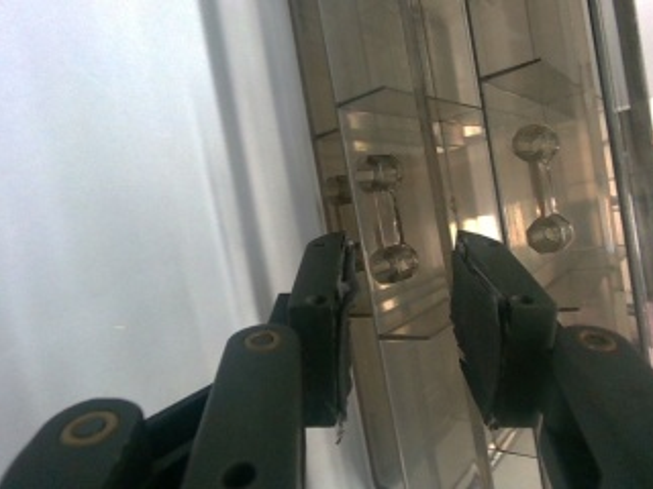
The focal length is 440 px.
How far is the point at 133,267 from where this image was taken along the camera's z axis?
0.125 metres

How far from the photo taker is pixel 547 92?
0.388 feet

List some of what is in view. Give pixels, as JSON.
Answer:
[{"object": "drawer handle", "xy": [388, 231]}]

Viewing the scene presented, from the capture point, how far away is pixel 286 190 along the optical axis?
16.6 cm

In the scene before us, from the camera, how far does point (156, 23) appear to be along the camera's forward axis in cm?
13.5

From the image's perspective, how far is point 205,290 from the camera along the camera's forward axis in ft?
0.459

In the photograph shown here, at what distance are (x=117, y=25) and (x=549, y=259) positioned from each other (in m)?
0.138

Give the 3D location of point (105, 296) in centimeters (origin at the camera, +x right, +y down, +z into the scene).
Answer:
(-5.7, 1.4, 12.0)

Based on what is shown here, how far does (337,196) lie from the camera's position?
173 millimetres

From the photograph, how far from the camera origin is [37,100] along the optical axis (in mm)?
113

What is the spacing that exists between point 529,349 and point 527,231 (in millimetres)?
60

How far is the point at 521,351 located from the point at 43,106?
12.1cm

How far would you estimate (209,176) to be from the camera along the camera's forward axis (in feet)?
0.471

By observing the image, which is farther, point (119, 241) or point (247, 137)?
point (247, 137)

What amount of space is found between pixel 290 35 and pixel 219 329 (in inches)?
4.47

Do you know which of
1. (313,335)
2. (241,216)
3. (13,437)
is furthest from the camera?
(241,216)

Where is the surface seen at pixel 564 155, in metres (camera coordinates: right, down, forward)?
(0.066, -0.025, 0.117)

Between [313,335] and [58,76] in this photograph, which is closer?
[313,335]
